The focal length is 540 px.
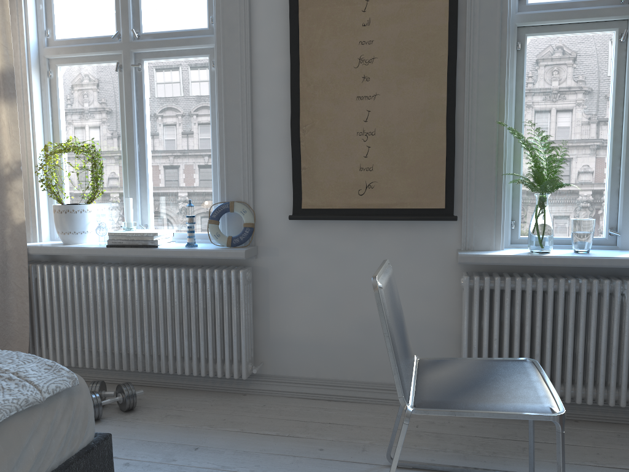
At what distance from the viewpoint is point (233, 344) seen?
2.66m

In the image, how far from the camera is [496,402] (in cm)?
149

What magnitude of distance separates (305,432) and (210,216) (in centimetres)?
111

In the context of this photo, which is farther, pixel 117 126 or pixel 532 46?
pixel 117 126

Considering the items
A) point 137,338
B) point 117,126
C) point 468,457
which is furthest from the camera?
point 117,126

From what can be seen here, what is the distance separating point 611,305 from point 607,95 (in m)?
0.93

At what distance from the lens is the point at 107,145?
118 inches

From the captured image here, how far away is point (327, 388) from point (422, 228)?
3.00 ft

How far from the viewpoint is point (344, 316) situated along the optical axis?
267 centimetres

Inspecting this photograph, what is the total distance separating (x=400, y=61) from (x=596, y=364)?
1.59 m

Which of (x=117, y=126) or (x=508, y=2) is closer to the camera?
(x=508, y=2)

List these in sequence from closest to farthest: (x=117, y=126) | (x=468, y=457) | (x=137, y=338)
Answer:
(x=468, y=457), (x=137, y=338), (x=117, y=126)

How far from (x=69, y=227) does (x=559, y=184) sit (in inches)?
93.5

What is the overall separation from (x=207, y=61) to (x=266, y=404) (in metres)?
1.75

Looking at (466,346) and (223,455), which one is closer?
(223,455)

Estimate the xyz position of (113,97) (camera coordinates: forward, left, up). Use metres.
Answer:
(2.95, 1.09, 0.80)

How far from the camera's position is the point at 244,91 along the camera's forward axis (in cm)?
264

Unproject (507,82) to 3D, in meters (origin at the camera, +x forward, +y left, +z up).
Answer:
(2.40, -0.85, 0.72)

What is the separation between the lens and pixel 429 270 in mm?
2557

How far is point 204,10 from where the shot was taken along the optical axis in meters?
2.78

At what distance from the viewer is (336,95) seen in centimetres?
252

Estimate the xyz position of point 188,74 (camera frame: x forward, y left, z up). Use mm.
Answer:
(2841, 658, 896)

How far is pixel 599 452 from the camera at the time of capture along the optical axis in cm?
213
